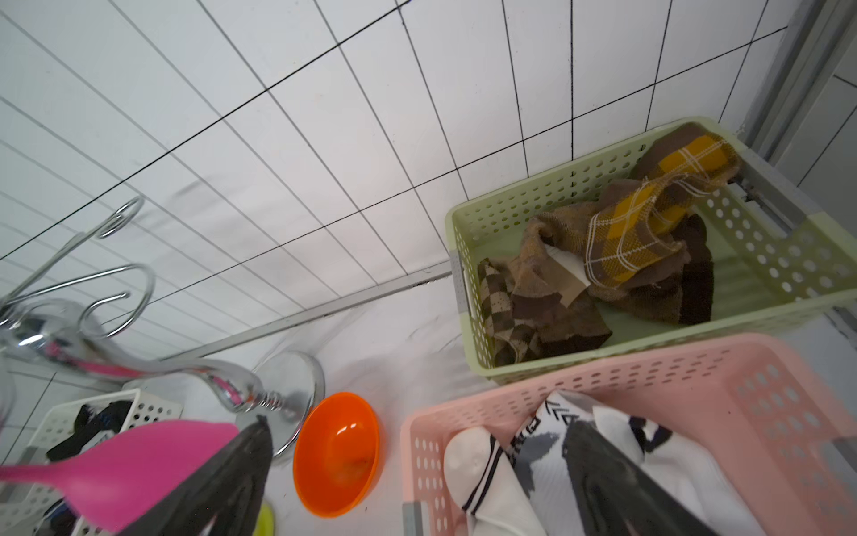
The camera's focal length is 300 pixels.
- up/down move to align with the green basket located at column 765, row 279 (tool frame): 0.048 metres down.
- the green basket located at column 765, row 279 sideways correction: 0.331 metres to the right.
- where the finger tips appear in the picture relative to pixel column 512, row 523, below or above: Above.
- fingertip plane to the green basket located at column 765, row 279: 0.190 metres.
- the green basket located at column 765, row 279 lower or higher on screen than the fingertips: Higher.
